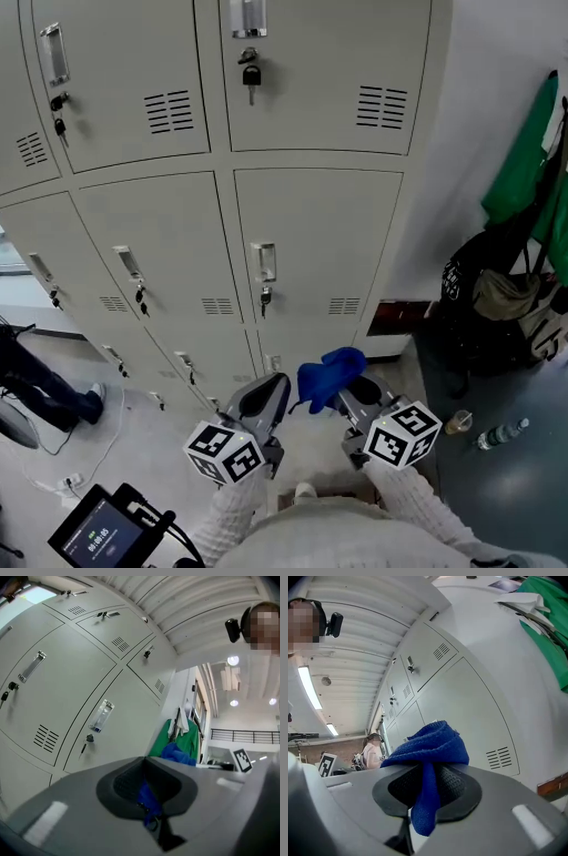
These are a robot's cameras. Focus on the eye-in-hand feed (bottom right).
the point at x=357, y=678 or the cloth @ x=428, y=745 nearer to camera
The cloth @ x=428, y=745 sits closer.
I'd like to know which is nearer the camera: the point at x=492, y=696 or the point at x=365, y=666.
The point at x=492, y=696 sits closer.
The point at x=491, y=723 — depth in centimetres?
Approximately 20.2 centimeters.
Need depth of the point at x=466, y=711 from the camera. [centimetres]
About 25.5 centimeters.
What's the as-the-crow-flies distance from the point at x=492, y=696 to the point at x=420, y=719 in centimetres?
Estimated: 31.7 centimeters.
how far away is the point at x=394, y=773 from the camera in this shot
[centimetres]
Estimated at 6.1 centimeters.
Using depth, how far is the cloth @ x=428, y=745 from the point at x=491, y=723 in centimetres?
Looks like 21.4 centimeters.
